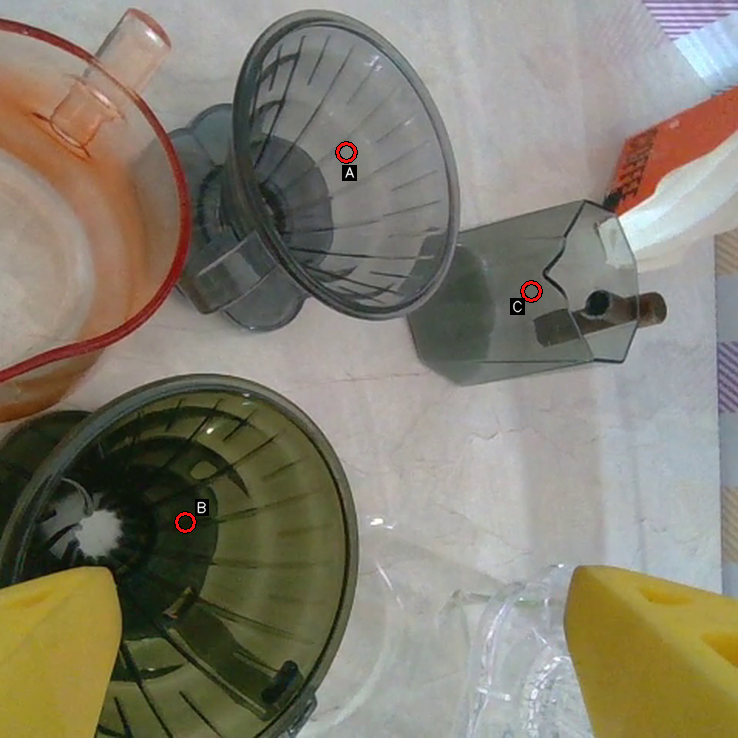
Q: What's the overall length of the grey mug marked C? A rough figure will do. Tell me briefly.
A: It comes to about 13 centimetres.
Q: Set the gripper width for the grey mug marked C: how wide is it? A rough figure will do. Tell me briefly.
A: It measures about 8 centimetres.
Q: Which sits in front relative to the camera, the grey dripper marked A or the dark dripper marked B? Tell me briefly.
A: It looks like the dark dripper is nearer.
